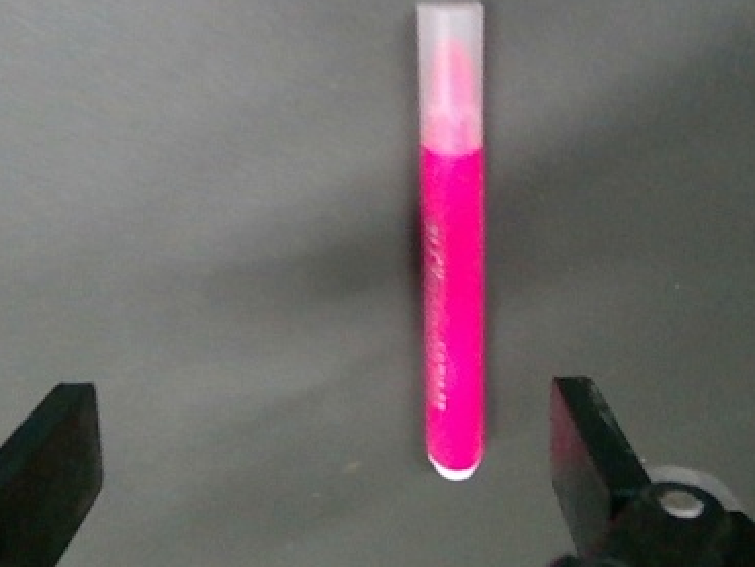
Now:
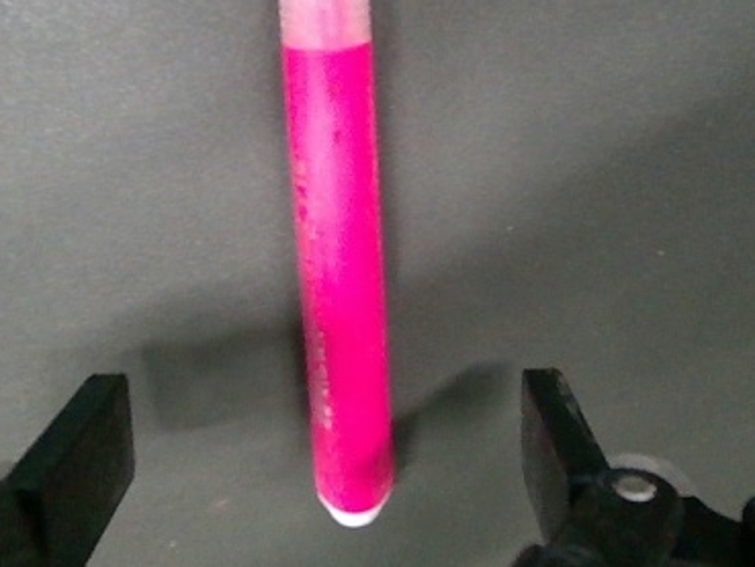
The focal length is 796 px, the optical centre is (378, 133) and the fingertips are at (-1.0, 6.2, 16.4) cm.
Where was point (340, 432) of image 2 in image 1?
[452, 411]
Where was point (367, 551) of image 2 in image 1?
[468, 497]
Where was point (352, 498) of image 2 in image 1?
[456, 459]
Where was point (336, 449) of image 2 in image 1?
[448, 423]
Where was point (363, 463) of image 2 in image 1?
[464, 436]
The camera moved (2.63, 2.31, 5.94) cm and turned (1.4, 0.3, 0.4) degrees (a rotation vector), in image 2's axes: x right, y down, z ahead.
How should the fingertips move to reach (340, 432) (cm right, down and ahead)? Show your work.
Match in image 1: (452, 411)
Lens distortion: small
Without the rotation = (452, 411) rotated by (-1.4, -0.3, -0.4) degrees = (450, 432)
Parallax in x = 450 - 340 = 110 px
Pixels from centre = 450 - 378 = 72 px
Depth = (focal length * move right - pixels from centre * move ahead) / parallax = (796 * 2.63 - 72 * 5.94) / 110 = (2093.48 - 427.68) / 110 = 1665.8 / 110 = 15.1 cm
Right of the camera = (x - centre x) * depth / focal length = (340 - 378) * 15.1 / 796 = -0.7 cm
Down from the camera = (y - centre y) * depth / focal length = (432 - 133) * 15.1 / 796 = 5.7 cm
From the fingertips = (right, down, depth) - fingertips = (-0.7, 5.7, 15.1) - (-1.0, 6.2, 16.4) = (0.3, -0.5, -1.3) cm
Is that point where the fingertips would close? yes
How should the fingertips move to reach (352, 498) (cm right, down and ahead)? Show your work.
Match in image 1: (456, 459)
Lens distortion: small
Without the rotation = (456, 459) rotated by (-1.4, -0.3, -0.4) degrees = (455, 481)
Parallax in x = 455 - 352 = 103 px
Pixels from centre = 455 - 378 = 77 px
Depth = (focal length * move right - pixels from centre * move ahead) / parallax = (796 * 2.63 - 77 * 5.94) / 103 = (2093.48 - 457.38) / 103 = 1636.1 / 103 = 15.9 cm
Right of the camera = (x - centre x) * depth / focal length = (352 - 378) * 15.9 / 796 = -0.5 cm
Down from the camera = (y - centre y) * depth / focal length = (498 - 133) * 15.9 / 796 = 7.3 cm
From the fingertips = (right, down, depth) - fingertips = (-0.5, 7.3, 15.9) - (-1.0, 6.2, 16.4) = (0.5, 1.1, -0.5) cm
Is that point where the fingertips would close? maybe
